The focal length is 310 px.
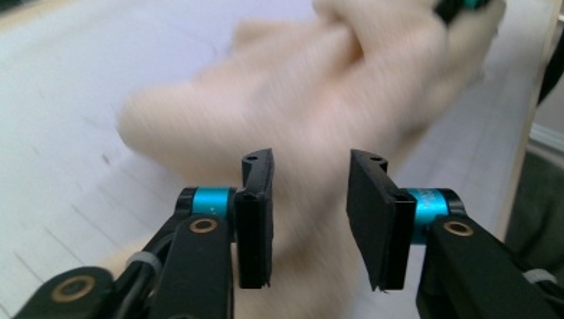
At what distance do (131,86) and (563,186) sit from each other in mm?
411

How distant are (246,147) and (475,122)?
222 millimetres

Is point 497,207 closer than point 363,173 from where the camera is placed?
No

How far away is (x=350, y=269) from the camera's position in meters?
0.169

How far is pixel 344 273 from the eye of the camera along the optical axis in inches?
6.58

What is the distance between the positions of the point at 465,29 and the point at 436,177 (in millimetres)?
103

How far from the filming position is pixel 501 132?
0.865 ft

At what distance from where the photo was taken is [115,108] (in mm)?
265

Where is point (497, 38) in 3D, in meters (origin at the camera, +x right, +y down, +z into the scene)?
(0.250, -0.141, 0.361)

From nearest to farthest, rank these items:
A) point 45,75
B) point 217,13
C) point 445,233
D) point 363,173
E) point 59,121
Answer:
point 445,233 < point 363,173 < point 59,121 < point 45,75 < point 217,13

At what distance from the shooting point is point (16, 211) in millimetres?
203

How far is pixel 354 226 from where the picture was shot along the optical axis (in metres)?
0.098

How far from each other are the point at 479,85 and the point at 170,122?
29.5 centimetres

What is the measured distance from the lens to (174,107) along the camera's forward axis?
0.160 metres

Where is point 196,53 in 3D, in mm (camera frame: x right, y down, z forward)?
(-89, -110, 322)

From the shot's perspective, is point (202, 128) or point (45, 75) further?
point (45, 75)

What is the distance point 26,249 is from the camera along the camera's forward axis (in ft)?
0.615

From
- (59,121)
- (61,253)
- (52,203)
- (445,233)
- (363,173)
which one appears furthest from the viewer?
(59,121)

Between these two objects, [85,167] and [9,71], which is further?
[9,71]

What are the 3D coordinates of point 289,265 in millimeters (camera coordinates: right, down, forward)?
(4, 54, 160)

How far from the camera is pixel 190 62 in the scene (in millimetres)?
312

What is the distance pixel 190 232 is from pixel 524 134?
299mm

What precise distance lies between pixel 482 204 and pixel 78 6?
1.547ft
